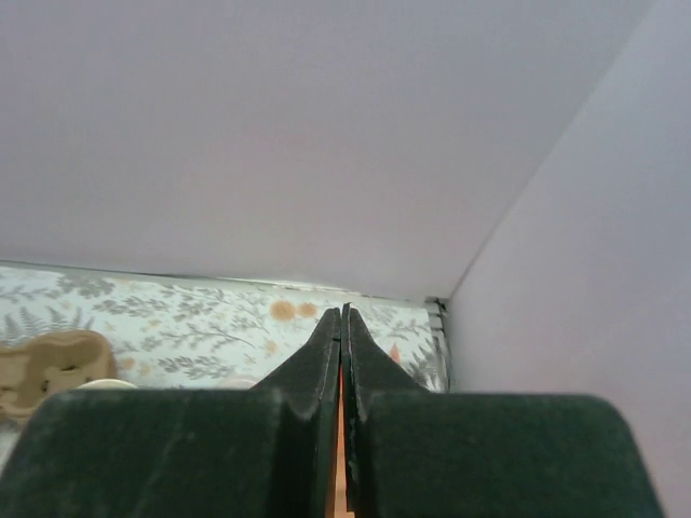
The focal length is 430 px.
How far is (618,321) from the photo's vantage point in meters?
0.394

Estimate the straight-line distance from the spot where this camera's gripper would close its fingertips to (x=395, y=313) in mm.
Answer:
595

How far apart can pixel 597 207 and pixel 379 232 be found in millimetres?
296

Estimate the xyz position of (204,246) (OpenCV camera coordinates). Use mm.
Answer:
(-220, -27, 659)

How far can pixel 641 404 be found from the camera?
1.181 ft

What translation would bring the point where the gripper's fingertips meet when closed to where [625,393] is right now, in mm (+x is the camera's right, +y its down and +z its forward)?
(253, 97, 228)

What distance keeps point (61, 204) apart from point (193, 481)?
2.243 feet

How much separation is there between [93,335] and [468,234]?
534 millimetres

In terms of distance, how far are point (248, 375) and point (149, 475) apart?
1.972 feet

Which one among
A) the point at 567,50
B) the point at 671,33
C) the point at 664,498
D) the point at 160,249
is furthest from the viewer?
the point at 160,249

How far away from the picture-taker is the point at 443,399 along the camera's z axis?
0.110ft

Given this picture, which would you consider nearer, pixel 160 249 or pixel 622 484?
pixel 622 484

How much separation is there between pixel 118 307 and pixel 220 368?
18.7 centimetres

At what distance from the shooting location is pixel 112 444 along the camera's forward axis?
0.031m

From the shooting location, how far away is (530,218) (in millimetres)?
554

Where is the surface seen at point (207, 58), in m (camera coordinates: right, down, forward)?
(-0.145, -0.216, 0.442)

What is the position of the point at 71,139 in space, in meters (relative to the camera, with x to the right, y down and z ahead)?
(-0.334, -0.151, 0.511)

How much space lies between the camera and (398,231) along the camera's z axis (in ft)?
2.113

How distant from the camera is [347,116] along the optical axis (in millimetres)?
495

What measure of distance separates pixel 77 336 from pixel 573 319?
580 millimetres

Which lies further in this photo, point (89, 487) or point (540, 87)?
point (540, 87)

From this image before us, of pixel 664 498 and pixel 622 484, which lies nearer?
pixel 622 484

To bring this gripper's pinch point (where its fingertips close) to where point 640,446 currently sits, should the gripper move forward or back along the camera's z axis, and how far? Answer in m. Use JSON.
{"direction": "forward", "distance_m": 0.205}

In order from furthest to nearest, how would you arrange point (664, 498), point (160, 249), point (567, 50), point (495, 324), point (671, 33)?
point (160, 249), point (495, 324), point (567, 50), point (671, 33), point (664, 498)

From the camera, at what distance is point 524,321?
0.540 meters

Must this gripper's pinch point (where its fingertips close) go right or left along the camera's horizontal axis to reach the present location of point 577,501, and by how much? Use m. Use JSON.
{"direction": "right", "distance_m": 0.017}

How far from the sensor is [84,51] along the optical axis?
434mm
